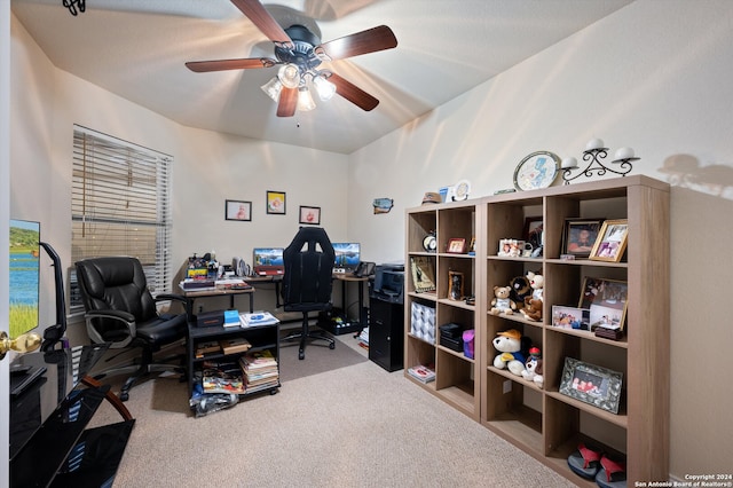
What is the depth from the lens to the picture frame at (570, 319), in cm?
161.1
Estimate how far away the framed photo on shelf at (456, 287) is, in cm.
235.4
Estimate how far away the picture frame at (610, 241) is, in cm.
145.6
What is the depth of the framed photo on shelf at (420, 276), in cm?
261.9
